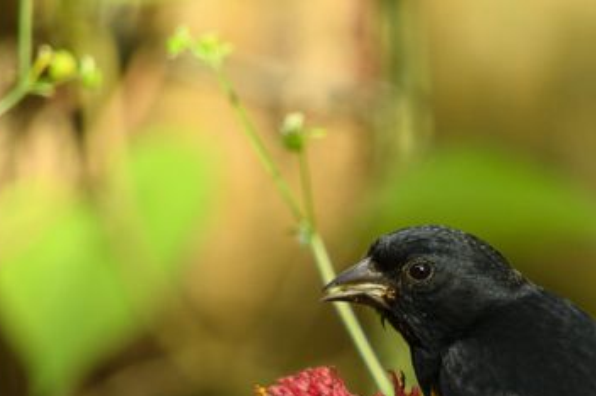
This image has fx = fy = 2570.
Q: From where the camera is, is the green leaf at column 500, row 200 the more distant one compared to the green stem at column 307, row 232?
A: yep
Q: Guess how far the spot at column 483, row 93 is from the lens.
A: 72.6 cm
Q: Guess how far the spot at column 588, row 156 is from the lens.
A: 71.3 cm
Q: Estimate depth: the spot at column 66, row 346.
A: 59.4 cm
